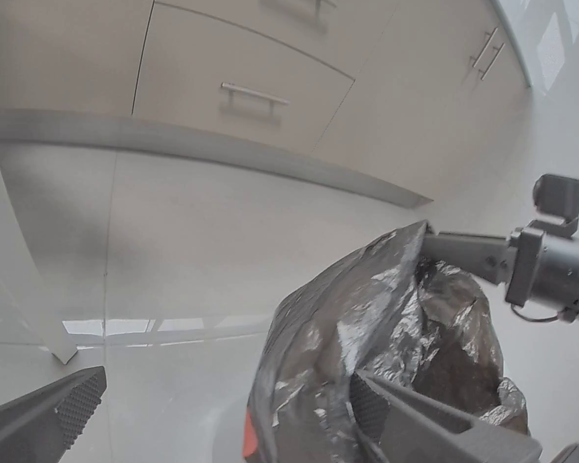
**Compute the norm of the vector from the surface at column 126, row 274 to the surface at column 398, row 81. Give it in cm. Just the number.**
75.0

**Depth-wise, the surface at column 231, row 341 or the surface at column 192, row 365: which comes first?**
surface at column 192, row 365

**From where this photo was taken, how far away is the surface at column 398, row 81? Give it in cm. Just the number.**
60.8

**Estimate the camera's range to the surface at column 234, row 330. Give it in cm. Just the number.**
36.8

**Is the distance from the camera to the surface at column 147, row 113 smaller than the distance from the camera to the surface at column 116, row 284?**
No

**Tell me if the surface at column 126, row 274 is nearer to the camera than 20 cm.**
No

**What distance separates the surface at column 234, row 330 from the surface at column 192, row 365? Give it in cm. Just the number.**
8.9

